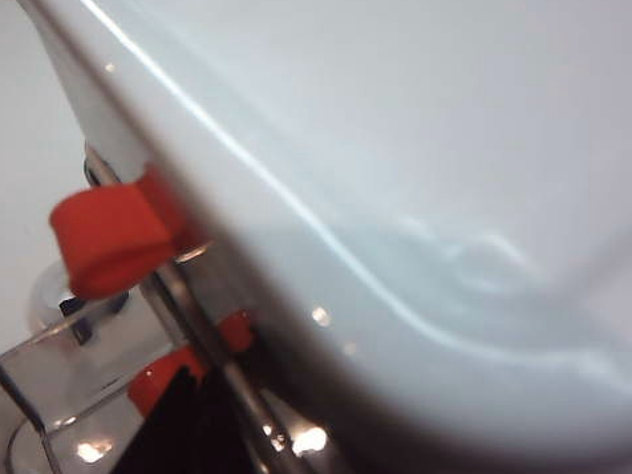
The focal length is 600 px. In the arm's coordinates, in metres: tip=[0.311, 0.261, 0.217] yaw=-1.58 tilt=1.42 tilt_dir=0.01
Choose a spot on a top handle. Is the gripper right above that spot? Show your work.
Top handle: pixel (110, 227)
Where the gripper would land: below the picture
Offset right in the picture ≈ -0.011 m
Offset up in the picture ≈ 0.012 m
Picture right, in the arm's axes = (cos(yaw), sin(yaw)) = (cos(-1.58), sin(-1.58)) = (-0.009, -1.000)
Picture up, in the arm's axes = (-sin(yaw), cos(yaw)) = (1.000, -0.009)
Move = offset right × picture right + offset up × picture up = -0.011 × (-0.009, -1.000) + 0.012 × (1.000, -0.009) = (0.012, 0.011) m
Target = tip + move = (0.311, 0.261) + (0.012, 0.011) = (0.323, 0.272) m
Distance to move = √(0.012² + 0.011²) = 0.016 m
Lined up (within 0.02 m)? 0.016 < 0.02, so yes
